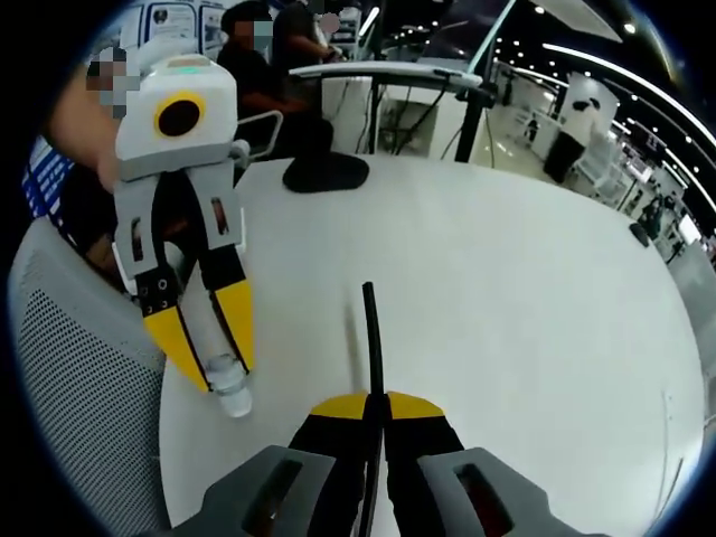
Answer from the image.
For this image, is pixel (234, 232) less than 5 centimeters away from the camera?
No
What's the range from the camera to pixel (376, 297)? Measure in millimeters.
The depth is 174 millimeters.
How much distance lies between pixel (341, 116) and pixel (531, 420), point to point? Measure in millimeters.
Around 1548 millimeters.
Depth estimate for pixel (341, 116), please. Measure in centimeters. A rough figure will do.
That's 119 centimeters.
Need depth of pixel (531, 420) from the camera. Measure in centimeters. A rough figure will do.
The depth is 12 centimeters.
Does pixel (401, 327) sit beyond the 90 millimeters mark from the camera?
Yes
